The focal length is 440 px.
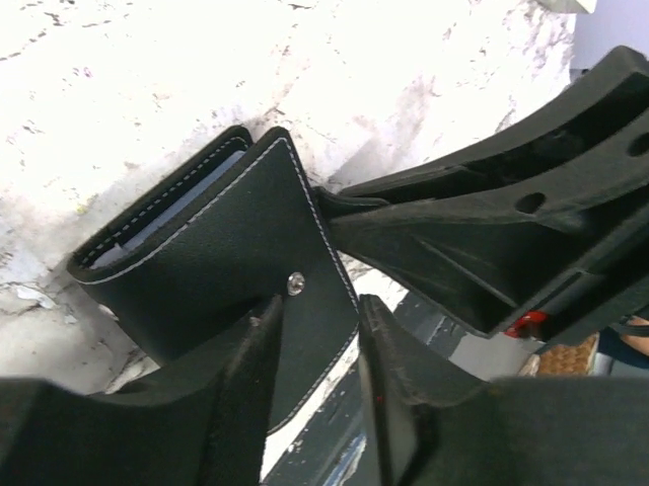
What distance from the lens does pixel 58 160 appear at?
0.113 metres

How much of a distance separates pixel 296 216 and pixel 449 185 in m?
0.064

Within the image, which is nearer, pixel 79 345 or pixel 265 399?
pixel 265 399

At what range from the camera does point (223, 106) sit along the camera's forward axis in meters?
0.149

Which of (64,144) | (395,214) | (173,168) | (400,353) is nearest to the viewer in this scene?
(400,353)

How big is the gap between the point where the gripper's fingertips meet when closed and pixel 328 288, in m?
0.027

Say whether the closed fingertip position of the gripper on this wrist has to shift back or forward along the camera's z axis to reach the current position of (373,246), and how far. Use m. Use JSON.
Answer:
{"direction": "forward", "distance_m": 0.028}

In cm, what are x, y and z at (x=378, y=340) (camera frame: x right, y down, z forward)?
(1.2, 2.2, 9.9)

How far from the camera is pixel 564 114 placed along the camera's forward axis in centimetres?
15.1

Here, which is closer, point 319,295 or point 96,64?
point 96,64

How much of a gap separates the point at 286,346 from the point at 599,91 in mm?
141

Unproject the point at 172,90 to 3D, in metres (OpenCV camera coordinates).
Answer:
(-0.045, -0.046, 0.134)

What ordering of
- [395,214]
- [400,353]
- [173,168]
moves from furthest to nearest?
[395,214] > [173,168] > [400,353]

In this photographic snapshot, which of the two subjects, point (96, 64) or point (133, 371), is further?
point (133, 371)

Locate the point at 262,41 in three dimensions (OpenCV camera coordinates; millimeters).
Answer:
(-22, -71, 155)

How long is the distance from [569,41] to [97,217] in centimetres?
55.8

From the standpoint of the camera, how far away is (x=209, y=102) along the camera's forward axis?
144 millimetres

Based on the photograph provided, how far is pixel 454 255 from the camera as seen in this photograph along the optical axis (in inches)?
6.55

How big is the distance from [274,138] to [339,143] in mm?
68

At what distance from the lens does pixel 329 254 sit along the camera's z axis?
0.171 metres

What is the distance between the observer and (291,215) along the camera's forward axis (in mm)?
151

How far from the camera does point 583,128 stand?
148 mm

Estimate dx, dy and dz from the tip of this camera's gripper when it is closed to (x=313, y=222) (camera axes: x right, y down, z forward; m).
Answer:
(-0.002, -0.028, 0.011)

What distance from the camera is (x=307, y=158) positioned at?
0.617 ft

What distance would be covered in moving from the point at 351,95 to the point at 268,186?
8.5 centimetres

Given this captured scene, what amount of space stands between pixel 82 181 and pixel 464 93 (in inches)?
10.17

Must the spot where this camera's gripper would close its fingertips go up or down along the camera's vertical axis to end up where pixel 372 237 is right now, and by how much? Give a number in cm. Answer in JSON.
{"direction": "up", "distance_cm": 2.3}
